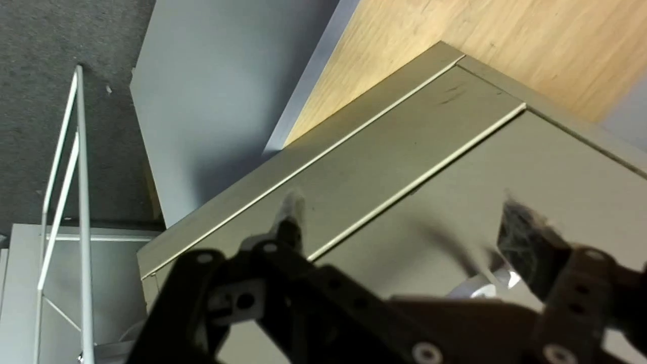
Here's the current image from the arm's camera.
For my depth test, please say which of the surface at 505,225 and the surface at 407,57 is the farther object.
surface at 407,57
So how far away from us is the surface at 443,37 in this picture? Answer in centimeters. Number only.
38.8
I want to know how far the surface at 142,240 is from the camera. Answer in centimeters. Number only.
133.8
Tell me the distance between the camera and the surface at 458,138. Answer in centimeters. Number only.
31.5
quick check: the surface at 546,156 or the surface at 326,149 closer to cam?
surface at 546,156
how far between the surface at 407,57 and the surface at 505,225
Answer in centimeters. Number only.
27.3
